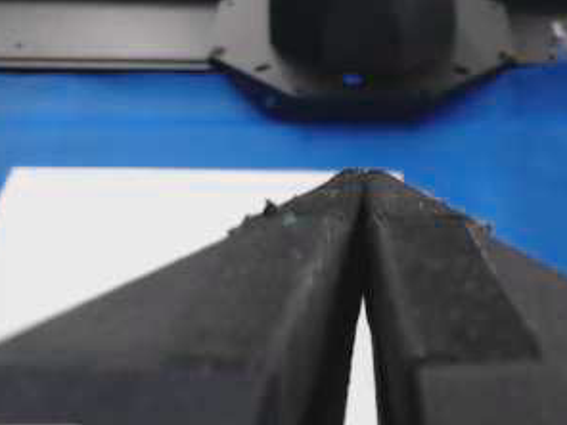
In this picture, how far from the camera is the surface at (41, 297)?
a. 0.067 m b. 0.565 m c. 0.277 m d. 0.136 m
d
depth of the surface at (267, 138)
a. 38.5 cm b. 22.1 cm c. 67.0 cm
c
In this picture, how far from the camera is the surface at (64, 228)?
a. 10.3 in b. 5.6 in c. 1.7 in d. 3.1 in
b
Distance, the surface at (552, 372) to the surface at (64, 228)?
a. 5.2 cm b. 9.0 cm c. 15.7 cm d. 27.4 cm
b
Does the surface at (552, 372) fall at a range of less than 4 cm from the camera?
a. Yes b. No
b
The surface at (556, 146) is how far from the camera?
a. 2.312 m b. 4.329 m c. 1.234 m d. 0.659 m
d
